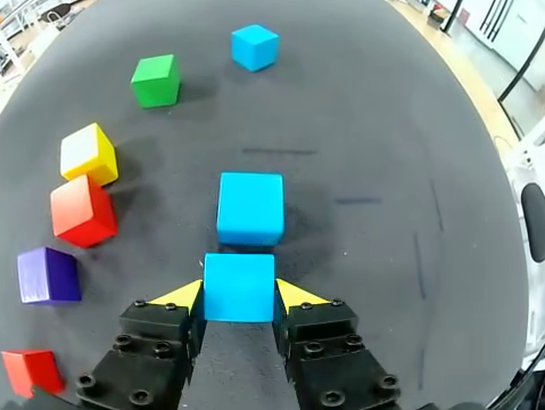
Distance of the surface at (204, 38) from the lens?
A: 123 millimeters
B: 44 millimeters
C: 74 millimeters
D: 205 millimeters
D: 205 millimeters
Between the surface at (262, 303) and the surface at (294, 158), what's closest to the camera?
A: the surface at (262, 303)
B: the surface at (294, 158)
A: the surface at (262, 303)
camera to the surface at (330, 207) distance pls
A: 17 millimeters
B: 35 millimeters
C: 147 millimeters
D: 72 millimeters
C: 147 millimeters
